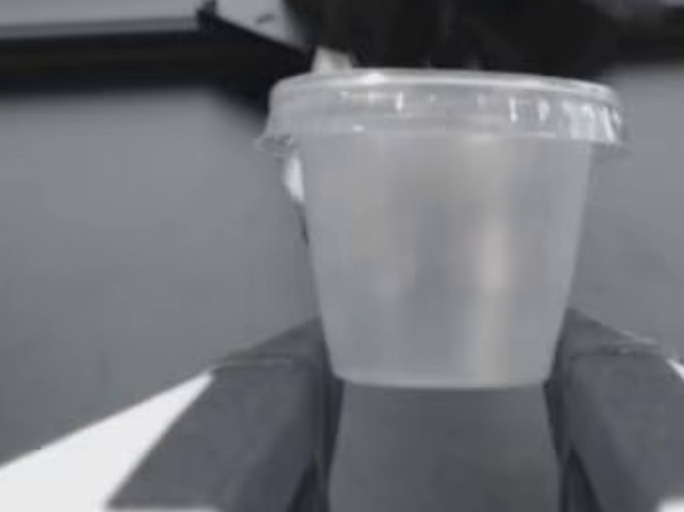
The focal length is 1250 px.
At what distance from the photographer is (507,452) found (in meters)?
0.35

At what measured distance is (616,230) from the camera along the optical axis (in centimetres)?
44.1

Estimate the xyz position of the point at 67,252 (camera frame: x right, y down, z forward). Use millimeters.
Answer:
(-101, -1, 471)

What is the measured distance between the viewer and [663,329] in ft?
1.28

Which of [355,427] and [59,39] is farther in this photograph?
[59,39]

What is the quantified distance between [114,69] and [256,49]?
0.240 feet

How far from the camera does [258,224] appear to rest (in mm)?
473

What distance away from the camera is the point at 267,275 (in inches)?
17.44

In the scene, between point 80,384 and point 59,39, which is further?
point 59,39

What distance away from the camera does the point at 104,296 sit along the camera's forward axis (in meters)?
0.44

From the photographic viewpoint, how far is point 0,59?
615mm

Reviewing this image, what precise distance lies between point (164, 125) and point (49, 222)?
82 mm

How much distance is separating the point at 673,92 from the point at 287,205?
6.93 inches

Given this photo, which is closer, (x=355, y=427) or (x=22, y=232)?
(x=355, y=427)

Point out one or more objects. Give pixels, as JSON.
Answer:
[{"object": "cup", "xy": [443, 224]}]

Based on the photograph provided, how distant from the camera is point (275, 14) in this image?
0.58 metres

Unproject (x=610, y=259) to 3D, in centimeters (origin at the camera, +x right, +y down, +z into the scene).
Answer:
(9.3, 0.1, 42.7)
